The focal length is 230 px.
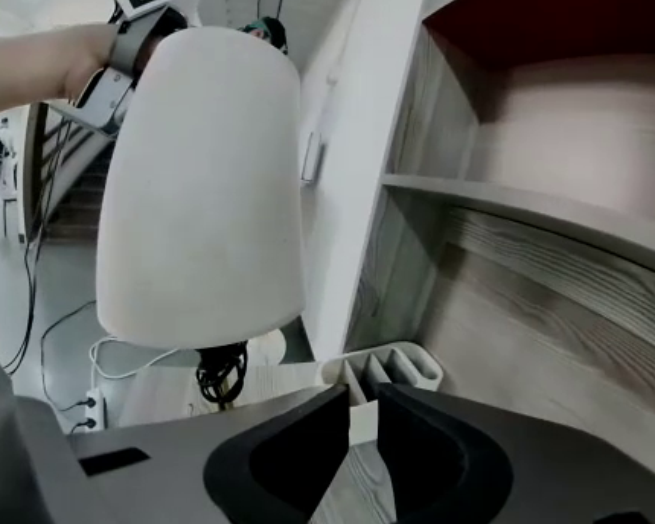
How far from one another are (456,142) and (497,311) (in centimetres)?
22.8

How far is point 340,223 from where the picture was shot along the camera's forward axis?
0.77 m

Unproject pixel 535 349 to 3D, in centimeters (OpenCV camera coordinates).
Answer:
(20.8, 9.1, 16.7)

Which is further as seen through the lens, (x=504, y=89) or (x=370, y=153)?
(x=370, y=153)

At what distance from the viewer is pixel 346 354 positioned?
12.90 inches

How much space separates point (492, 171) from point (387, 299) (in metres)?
0.23

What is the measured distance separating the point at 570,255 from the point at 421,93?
0.797 feet

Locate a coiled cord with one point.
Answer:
(218,370)

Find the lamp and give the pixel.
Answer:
(198, 185)

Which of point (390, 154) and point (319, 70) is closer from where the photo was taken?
point (390, 154)

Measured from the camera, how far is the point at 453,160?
26.7 cm

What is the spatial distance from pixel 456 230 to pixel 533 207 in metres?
0.20

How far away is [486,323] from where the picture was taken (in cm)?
23.0

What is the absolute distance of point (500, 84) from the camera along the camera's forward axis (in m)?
0.21

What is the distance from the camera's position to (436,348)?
1.016 feet

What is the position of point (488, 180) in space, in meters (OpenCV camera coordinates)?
(0.203, -0.108, 0.242)

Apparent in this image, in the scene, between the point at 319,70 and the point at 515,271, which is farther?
the point at 319,70

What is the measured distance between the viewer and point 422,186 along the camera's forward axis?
0.591 feet

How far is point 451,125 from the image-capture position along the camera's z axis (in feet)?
0.81
